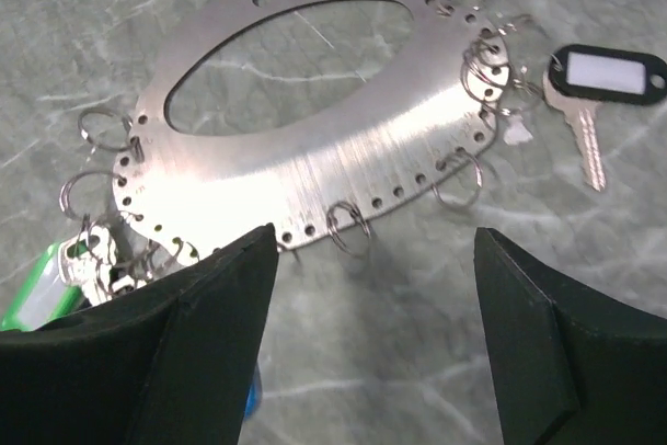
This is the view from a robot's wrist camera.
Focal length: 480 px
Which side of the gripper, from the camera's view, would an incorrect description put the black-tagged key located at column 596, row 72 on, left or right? Left
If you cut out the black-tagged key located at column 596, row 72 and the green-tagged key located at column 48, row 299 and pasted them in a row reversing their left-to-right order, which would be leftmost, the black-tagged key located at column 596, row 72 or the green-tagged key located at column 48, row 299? The black-tagged key
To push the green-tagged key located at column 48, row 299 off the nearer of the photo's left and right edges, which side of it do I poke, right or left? Right
